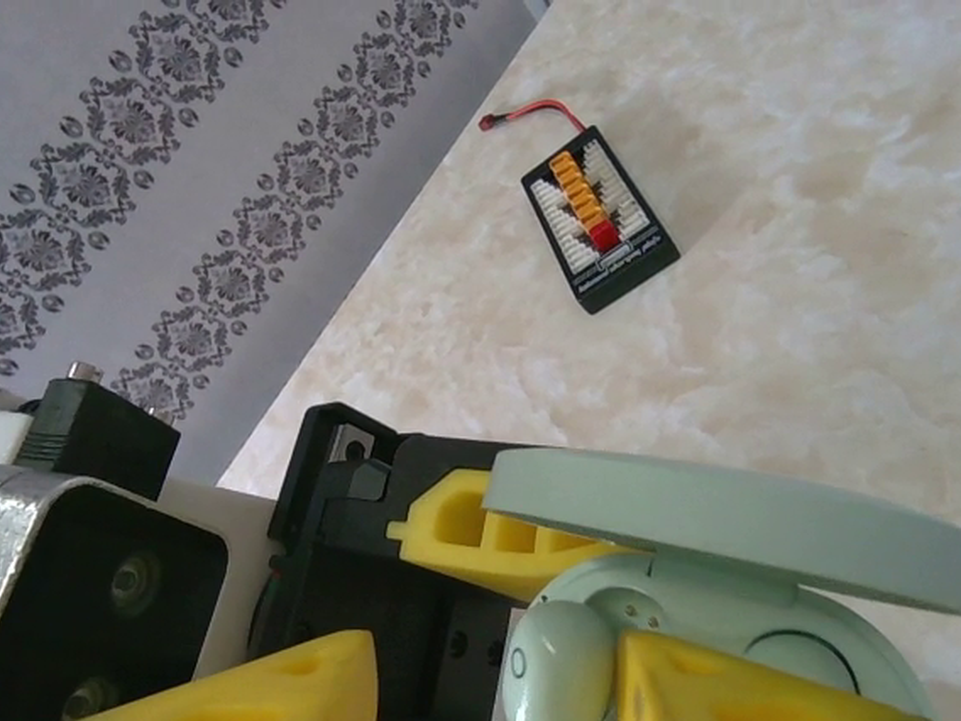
1. To place the case lid at the earbud, which direction across the image would it travel, left or right?
Left
2. To reach the earbud, which vertical direction in the picture must the case lid travel?
Down
